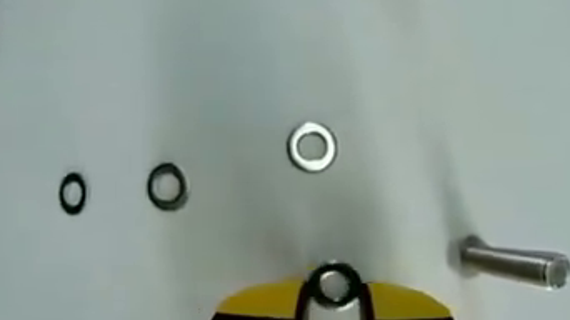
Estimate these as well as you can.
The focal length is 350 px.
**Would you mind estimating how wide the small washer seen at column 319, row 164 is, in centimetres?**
1.8 centimeters

